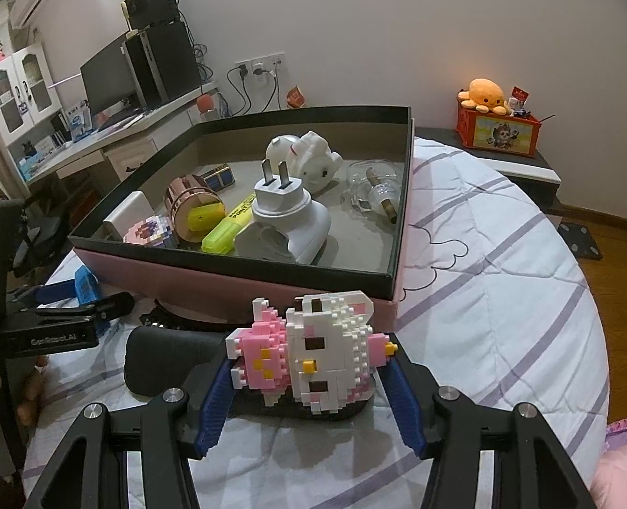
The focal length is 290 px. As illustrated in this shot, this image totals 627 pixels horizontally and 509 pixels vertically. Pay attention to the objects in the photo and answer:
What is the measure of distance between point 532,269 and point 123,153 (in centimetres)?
124.9

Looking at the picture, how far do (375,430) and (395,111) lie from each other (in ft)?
0.908

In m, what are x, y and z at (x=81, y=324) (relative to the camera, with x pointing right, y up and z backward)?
(-0.143, -0.041, -0.131)

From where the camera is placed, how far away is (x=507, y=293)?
0.150 metres

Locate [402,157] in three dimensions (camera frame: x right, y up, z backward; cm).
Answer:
(9.2, 10.1, -27.7)

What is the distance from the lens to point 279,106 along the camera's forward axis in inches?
47.80

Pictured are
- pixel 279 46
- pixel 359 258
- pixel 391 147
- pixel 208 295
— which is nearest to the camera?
pixel 208 295

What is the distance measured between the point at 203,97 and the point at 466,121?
3.341 ft

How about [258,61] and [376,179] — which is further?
[258,61]

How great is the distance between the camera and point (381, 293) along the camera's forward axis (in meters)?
0.112

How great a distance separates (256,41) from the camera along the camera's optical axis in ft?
3.281

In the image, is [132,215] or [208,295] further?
[132,215]

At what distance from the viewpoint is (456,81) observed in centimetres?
93.9

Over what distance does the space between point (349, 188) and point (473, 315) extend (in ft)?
0.507

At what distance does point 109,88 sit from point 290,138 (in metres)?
1.568

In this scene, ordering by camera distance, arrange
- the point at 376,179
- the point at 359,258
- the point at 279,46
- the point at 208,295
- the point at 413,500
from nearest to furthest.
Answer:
the point at 413,500, the point at 208,295, the point at 359,258, the point at 376,179, the point at 279,46

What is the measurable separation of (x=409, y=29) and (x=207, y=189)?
1148 mm

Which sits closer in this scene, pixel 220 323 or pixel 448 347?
pixel 448 347

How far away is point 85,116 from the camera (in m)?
1.348

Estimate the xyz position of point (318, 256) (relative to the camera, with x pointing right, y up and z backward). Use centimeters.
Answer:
(0.4, -0.1, -19.7)

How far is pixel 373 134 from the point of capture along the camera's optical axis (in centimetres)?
28.1

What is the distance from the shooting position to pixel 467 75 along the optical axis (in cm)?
90.2

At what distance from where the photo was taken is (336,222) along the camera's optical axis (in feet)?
0.725
